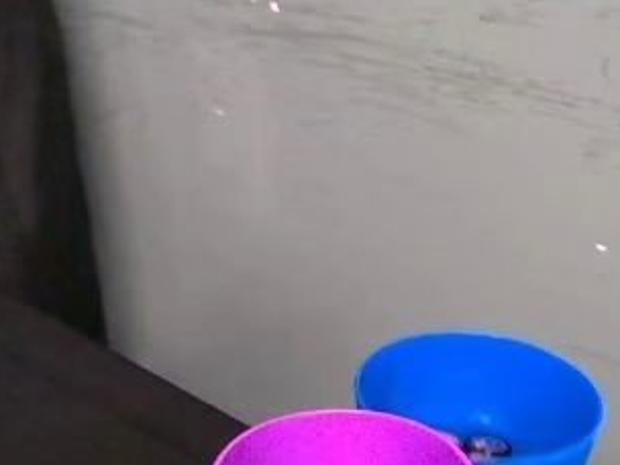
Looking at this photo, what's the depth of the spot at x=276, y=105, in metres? Depth: 0.763 m.
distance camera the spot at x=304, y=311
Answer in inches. 33.1 in from the camera.
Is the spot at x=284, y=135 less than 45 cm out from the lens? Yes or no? No
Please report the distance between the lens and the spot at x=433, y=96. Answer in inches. 25.2 in or so.
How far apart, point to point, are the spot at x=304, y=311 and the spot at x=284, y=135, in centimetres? Best guess: 18.9 cm.
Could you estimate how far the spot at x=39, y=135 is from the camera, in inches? I'd say 31.2 in.
